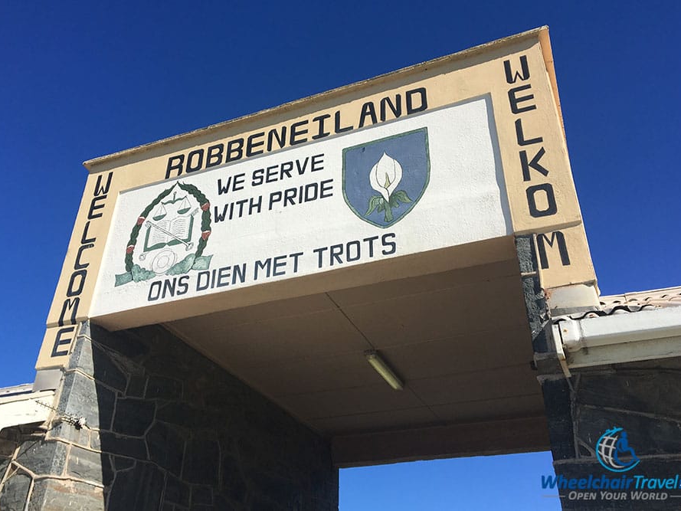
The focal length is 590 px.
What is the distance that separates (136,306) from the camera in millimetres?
4731

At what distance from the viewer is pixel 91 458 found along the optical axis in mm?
4483

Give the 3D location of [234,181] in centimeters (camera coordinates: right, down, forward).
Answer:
(-90, -63, 504)

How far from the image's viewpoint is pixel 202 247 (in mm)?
4799

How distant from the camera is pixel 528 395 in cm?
673

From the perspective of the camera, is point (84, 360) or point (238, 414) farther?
point (238, 414)

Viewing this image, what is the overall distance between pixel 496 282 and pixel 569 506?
81.5 inches

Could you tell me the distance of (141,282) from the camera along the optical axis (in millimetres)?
4841

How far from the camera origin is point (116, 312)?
478cm

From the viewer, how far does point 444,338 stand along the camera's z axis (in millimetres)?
5639

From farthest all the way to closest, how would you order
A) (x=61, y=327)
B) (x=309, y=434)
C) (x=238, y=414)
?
1. (x=309, y=434)
2. (x=238, y=414)
3. (x=61, y=327)

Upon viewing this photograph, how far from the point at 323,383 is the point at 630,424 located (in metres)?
3.91

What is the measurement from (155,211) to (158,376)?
1.51m

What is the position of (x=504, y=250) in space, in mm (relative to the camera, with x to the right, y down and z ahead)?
(1085, -36, 3951)

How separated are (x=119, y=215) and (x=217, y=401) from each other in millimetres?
2148

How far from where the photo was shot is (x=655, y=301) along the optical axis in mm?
3469

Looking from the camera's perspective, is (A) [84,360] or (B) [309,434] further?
(B) [309,434]

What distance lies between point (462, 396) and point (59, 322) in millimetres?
4327

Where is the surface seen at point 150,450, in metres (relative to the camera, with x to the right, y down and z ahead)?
(-1.65, 1.69, 5.09)

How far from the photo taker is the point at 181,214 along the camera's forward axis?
509 centimetres

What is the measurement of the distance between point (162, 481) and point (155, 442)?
340 mm

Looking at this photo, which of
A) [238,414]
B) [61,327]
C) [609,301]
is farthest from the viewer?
[238,414]

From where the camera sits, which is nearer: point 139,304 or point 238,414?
point 139,304
